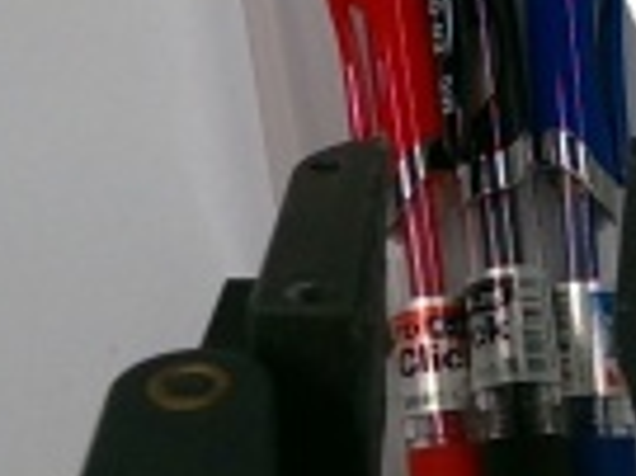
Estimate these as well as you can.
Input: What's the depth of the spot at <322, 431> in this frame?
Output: 77 mm
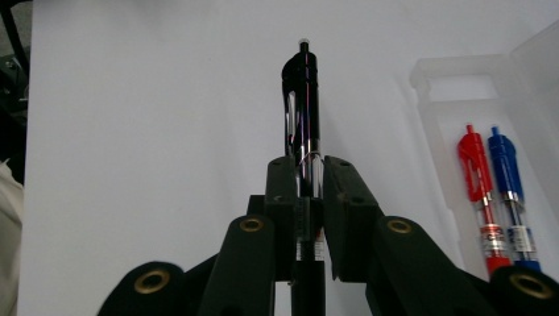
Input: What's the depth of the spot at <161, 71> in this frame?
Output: 255 mm
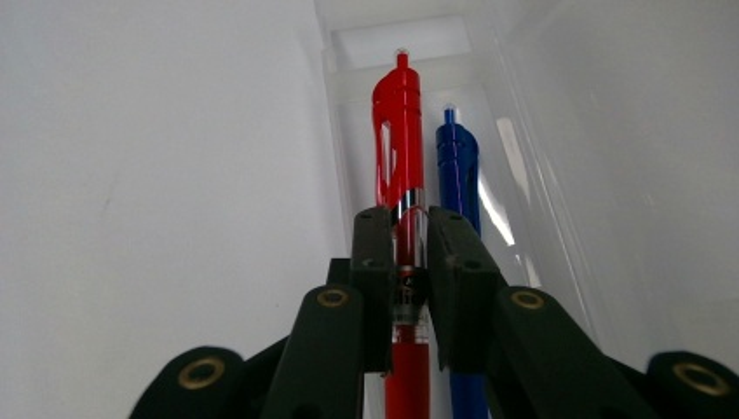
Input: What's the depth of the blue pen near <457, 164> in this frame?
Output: 148 mm
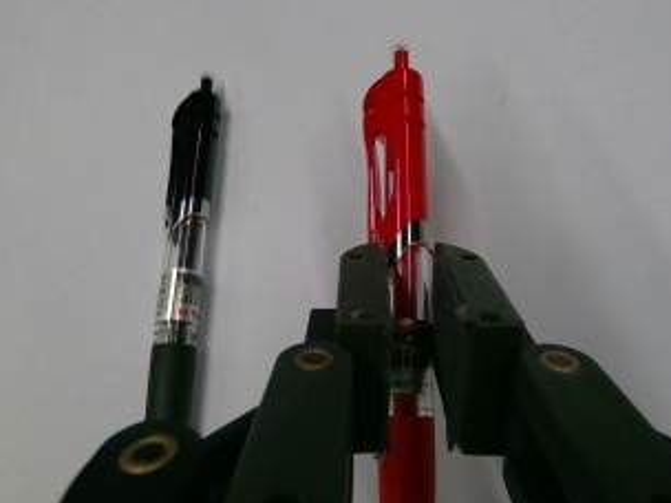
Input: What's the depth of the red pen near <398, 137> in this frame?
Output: 101 mm
